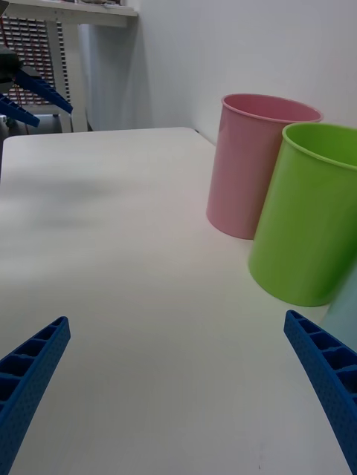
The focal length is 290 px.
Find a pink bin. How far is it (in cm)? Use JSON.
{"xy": [252, 168], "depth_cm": 46.6}
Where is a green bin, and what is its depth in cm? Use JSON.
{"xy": [309, 214], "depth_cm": 34.7}
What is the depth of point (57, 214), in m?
0.56
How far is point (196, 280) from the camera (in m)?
0.46
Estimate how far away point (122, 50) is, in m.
1.61
